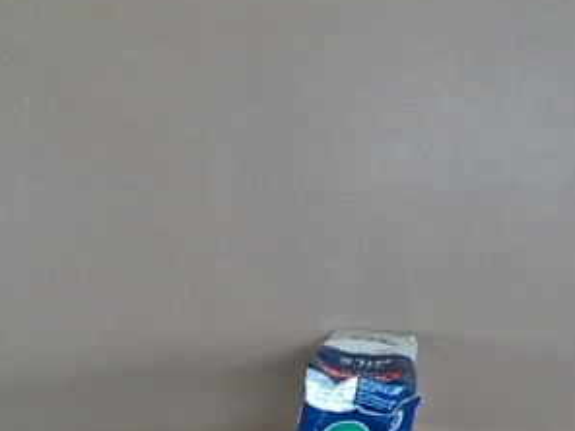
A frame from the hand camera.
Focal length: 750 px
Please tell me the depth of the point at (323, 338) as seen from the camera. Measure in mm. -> 652 millimetres
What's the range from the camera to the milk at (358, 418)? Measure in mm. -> 449 millimetres
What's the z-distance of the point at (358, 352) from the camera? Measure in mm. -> 539 millimetres
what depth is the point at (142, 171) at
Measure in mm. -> 673 millimetres
